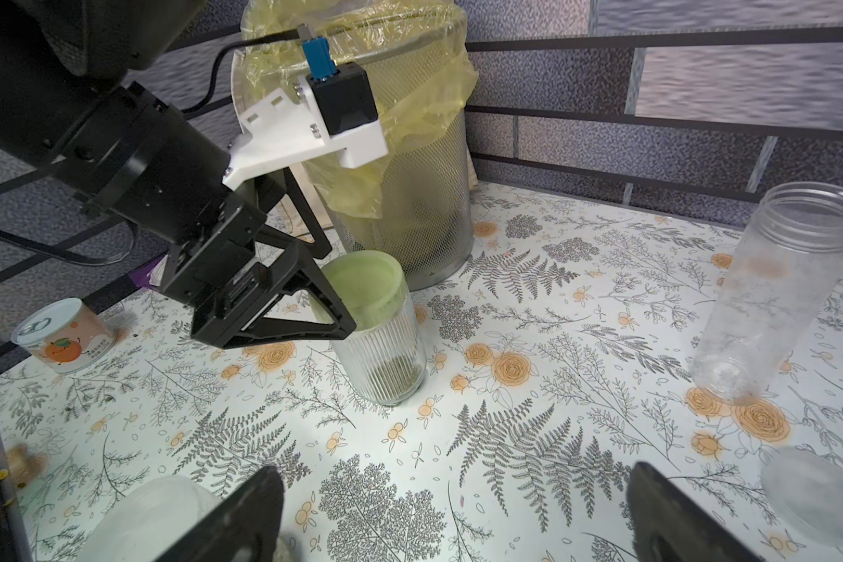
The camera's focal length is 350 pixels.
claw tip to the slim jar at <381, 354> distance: 218 millimetres.
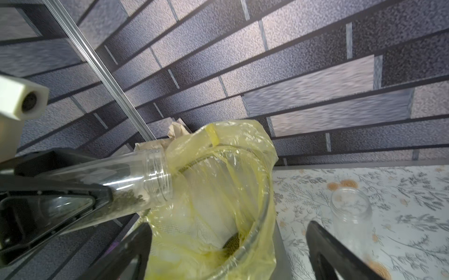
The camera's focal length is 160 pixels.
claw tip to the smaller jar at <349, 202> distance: 260 millimetres.
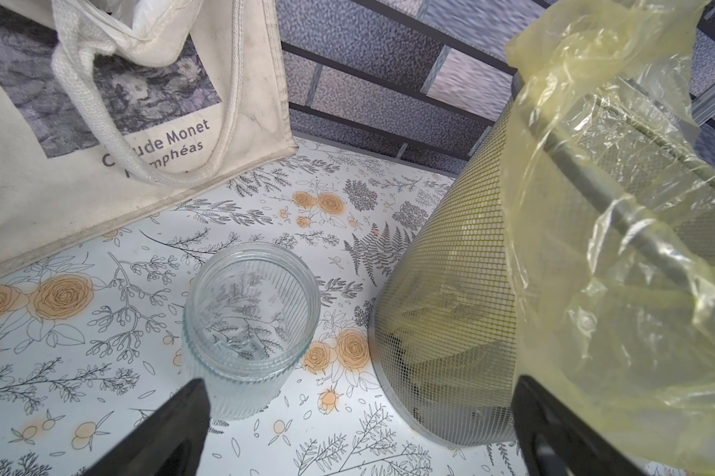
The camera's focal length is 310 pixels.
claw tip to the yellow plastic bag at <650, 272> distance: 117 millimetres.
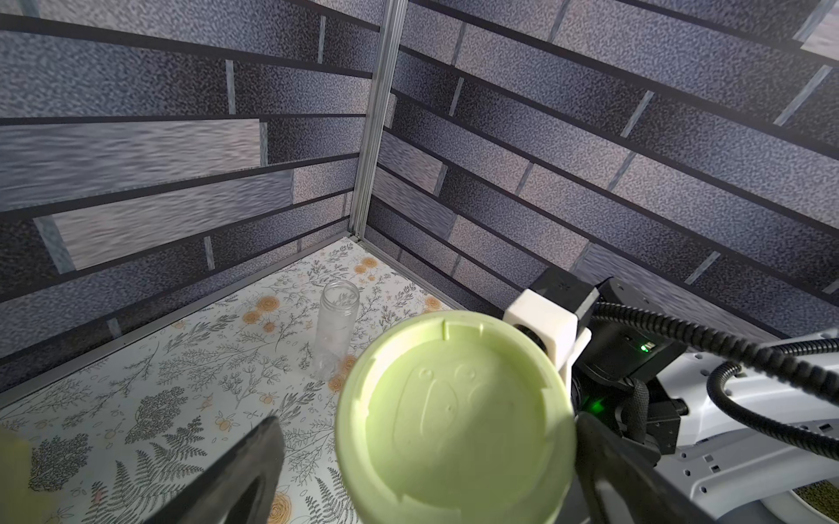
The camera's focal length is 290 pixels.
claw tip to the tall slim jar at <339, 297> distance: 350 millimetres.
